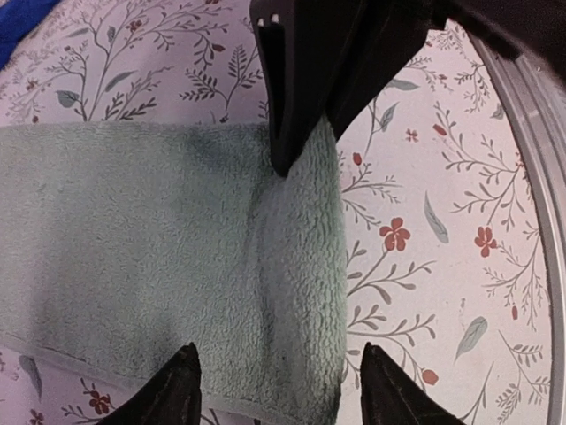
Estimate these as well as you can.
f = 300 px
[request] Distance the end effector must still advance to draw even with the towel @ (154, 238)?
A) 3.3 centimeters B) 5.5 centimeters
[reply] B
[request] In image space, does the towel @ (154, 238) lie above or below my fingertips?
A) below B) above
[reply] B
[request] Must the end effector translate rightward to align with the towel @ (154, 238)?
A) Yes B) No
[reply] B
